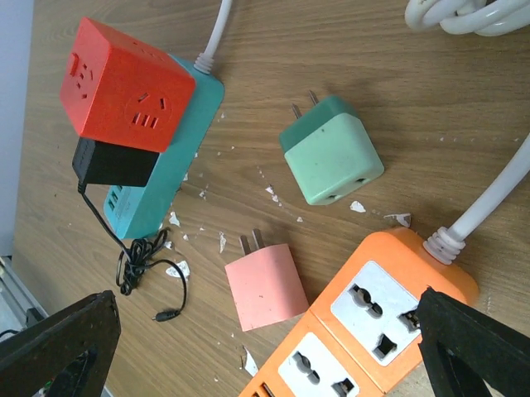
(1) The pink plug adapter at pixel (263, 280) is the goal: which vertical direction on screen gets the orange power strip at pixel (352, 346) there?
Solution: up
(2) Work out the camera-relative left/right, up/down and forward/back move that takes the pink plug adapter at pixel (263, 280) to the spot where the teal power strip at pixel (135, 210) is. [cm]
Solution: left: 10.7, up: 3.7, forward: 8.3
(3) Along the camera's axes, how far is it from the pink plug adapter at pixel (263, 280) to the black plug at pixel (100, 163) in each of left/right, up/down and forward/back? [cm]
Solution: left: 11.2, up: 7.1, forward: 3.6
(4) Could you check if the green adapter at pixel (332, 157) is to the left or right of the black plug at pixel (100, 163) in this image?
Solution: right
